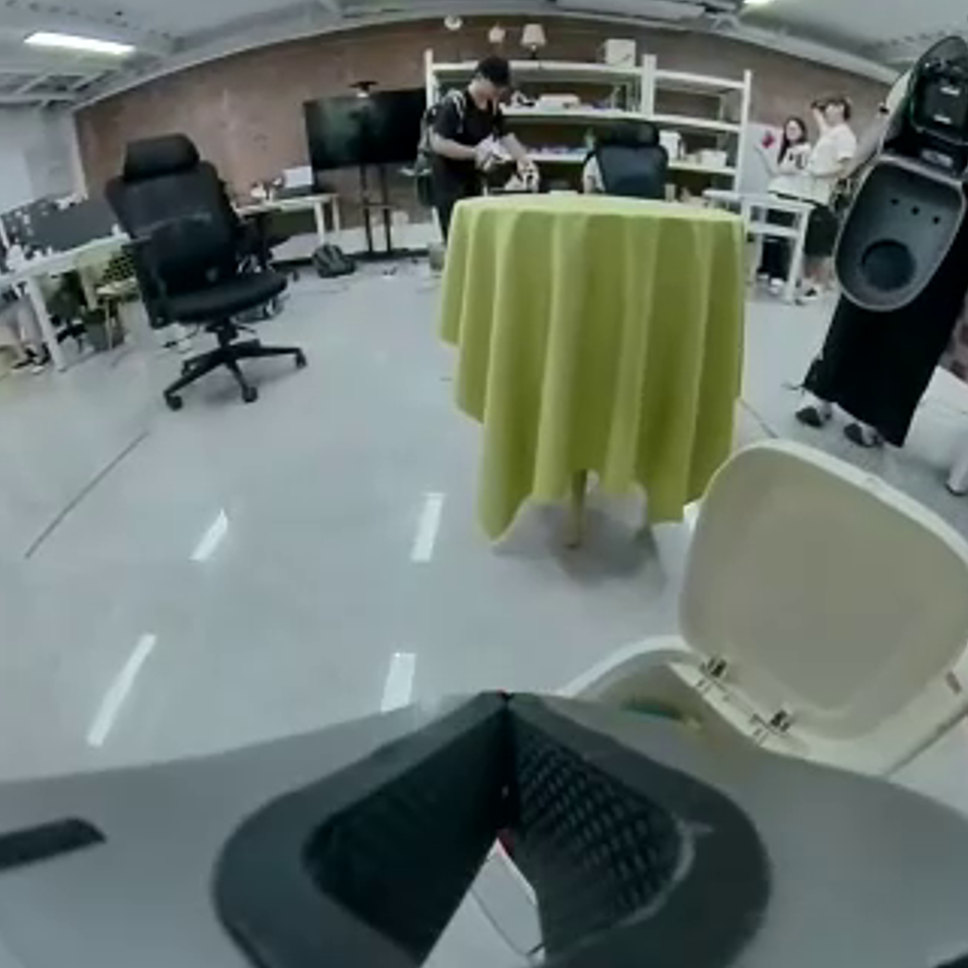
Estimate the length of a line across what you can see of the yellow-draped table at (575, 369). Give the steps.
Actual size ≈ 58.4 cm
Edge pixels: (452, 369), (742, 369)
Size in pixels = 742 − 452 = 290 px
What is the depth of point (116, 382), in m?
2.010
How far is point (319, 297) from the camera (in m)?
3.268
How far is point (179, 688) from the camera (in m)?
0.714
